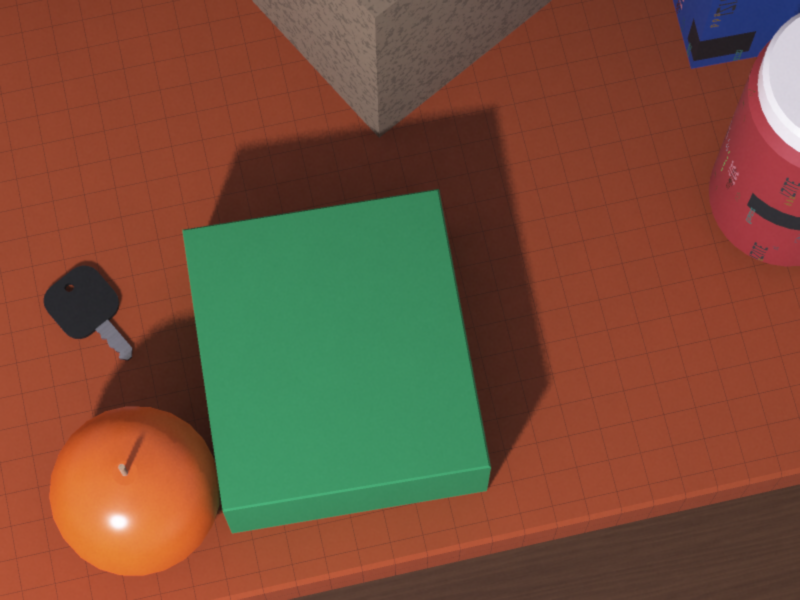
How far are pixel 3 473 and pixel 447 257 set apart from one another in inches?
8.12

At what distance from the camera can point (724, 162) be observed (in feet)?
2.726

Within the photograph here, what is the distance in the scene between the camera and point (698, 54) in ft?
2.896

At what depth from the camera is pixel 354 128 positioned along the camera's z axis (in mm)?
889

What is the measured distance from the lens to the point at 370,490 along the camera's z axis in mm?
800

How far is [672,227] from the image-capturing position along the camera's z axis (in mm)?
875

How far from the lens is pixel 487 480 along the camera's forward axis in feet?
2.687

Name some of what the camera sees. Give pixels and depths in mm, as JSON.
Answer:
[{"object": "key", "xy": [86, 308], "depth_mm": 861}]

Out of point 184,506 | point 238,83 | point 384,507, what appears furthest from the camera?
point 238,83

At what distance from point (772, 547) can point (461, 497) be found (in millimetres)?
826

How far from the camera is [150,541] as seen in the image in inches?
30.74

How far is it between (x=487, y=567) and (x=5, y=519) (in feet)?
2.667

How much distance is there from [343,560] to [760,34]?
0.289 m

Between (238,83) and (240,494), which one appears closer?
(240,494)

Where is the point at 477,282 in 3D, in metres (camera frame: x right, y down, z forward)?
(0.033, -0.008, 0.867)

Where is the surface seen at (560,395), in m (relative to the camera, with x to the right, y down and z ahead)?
(0.068, 0.040, 0.852)

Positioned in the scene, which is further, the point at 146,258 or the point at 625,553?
the point at 625,553

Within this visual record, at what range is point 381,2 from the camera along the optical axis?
77.6 centimetres
